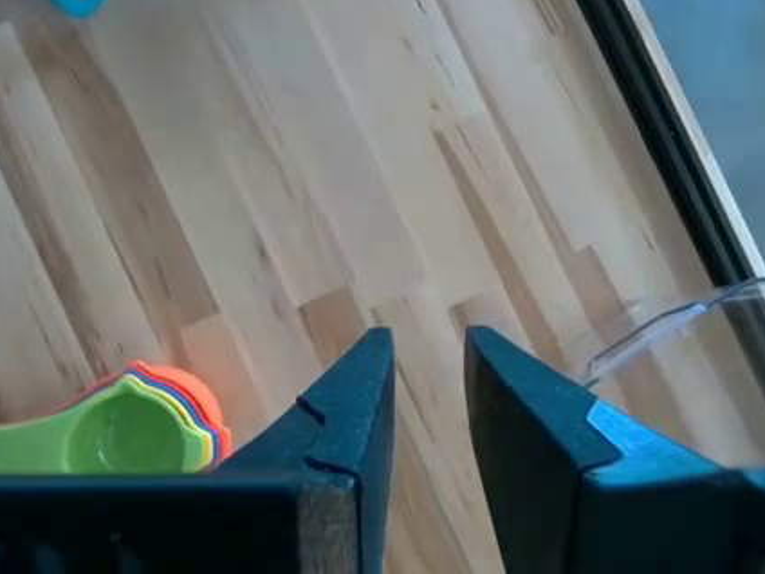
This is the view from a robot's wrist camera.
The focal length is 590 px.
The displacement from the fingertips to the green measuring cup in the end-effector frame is 0.157 m left, 0.158 m down and 0.177 m forward.
